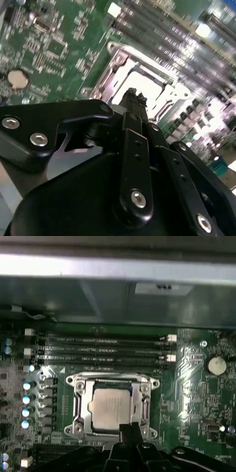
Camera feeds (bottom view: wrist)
The photo places the cpu cover at (79,405) at a depth of 0.210 meters.
From the lens, the coin battery at (216,365) is about 0.211 meters away.
The distance between the lens and the spot at pixel (47,417) is 0.207 meters.
Measured from the camera, the spot at pixel (64,402) is 0.214 meters away.
The spot at pixel (215,393) has a depth from the camera of 0.216 meters.
Seen from the camera, the spot at pixel (165,446) lies at a depth of 0.214 meters.
The estimated distance from the cpu cover at (79,405) to the coin battery at (216,365) is 0.155 meters.
